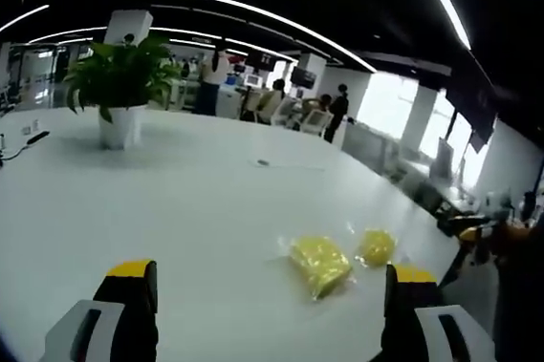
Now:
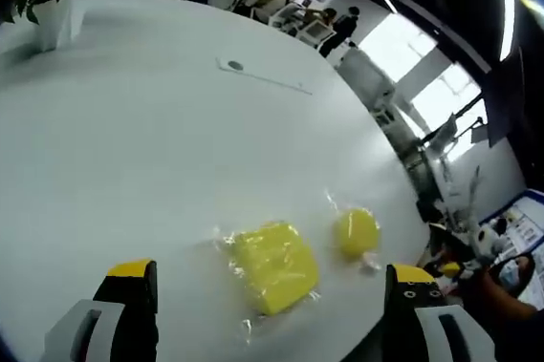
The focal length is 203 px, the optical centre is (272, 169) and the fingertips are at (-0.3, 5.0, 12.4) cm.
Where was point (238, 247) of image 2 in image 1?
[296, 248]
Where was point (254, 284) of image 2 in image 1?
[309, 268]
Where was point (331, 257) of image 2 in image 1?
[361, 264]
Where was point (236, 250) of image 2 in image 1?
[296, 250]
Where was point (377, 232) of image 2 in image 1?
[395, 245]
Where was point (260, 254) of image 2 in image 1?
[309, 252]
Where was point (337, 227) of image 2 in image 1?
[361, 246]
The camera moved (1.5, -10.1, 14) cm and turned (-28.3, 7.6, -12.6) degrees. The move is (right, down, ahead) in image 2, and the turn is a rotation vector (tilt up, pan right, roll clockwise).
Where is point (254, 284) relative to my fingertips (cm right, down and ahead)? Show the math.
In image 1: (309, 268)
Lens distortion: large, but it has little effect on this depth
With the camera's turn undone = (309, 268) rotated by (28.3, -7.6, 12.6) degrees = (269, 163)
Parallax in y = 163 - 284 = -121 px
Pixels from centre = 163 - 169 = -6 px
Depth = (focal length * move down - pixels from centre * move ahead) / parallax = (203 * (-10.1) - (-6) * 14) / (-121) = (-2050.3 - (-84)) / (-121) = -1966.3 / (-121) = 16.3 cm
Right of the camera ~ -1.6 cm
Down from the camera ~ 10.5 cm
From the fingertips = (right, down, depth) - fingertips = (-1.6, 10.5, 16.3) - (-0.3, 5.0, 12.4) = (-1.3, 5.5, 3.9) cm
Is that point where the fingertips would close? no
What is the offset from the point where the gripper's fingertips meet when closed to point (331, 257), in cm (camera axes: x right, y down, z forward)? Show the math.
In image 1: (361, 264)
Lens distortion: too large to triangulate
Depth ~ 27.4 cm
Right of the camera ~ 8.9 cm
Down from the camera ~ 13.2 cm
From the fingertips = (right, down, depth) - fingertips = (8.9, 13.2, 27.4) - (-0.3, 5.0, 12.4) = (9.2, 8.2, 15.0) cm
Is that point where the fingertips would close? no
